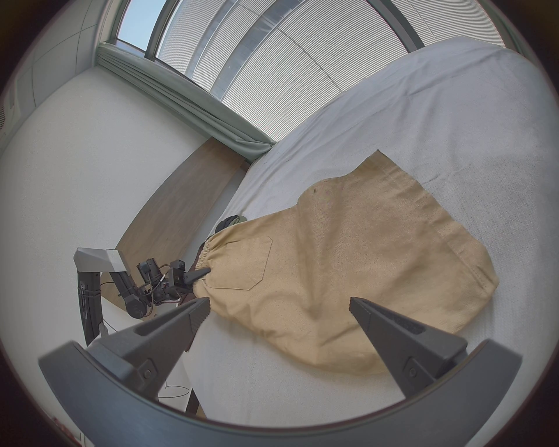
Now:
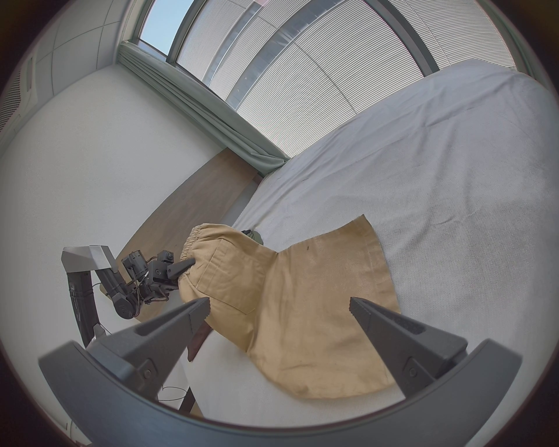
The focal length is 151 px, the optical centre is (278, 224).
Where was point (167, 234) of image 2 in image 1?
[157, 228]
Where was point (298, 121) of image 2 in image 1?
[282, 104]
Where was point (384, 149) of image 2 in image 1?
[366, 120]
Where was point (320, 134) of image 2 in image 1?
[306, 117]
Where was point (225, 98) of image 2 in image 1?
[209, 88]
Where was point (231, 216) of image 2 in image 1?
[219, 205]
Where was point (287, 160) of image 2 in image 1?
[274, 144]
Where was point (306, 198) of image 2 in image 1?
[289, 177]
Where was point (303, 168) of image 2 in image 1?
[288, 150]
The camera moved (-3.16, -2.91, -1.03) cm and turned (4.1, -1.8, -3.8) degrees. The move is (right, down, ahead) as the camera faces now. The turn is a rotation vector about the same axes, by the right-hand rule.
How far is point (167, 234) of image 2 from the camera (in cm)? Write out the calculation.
In image 1: (157, 228)
Lens distortion: too large to triangulate
Depth by eye ≈ 82.5 cm
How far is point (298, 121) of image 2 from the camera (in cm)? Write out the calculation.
In image 1: (282, 104)
Lens distortion: too large to triangulate
Depth by eye ≈ 103.4 cm
